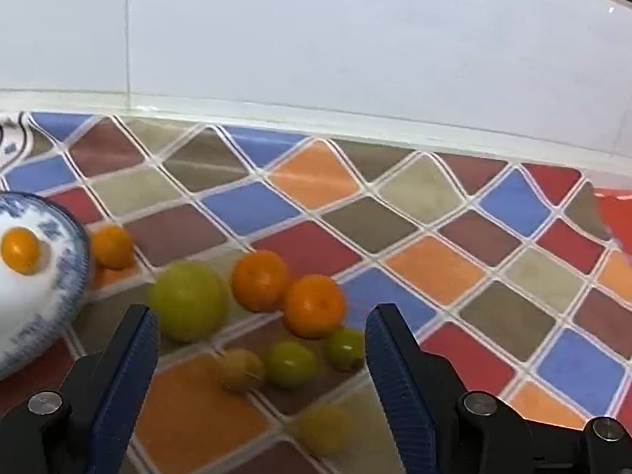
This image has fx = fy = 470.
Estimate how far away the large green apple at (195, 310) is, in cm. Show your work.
Actual span ~ 5.1 cm
Opposite edges: (173, 262), (208, 337)
Span in pixels = sqrt((208 - 173)**2 + (337 - 262)**2) = 83 px
Depth = focal length * actual span / span in pixels = 470 * 5.1 / 83 = 28.9 cm
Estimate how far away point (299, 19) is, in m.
0.428
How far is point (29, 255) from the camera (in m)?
0.309
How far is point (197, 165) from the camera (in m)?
0.467
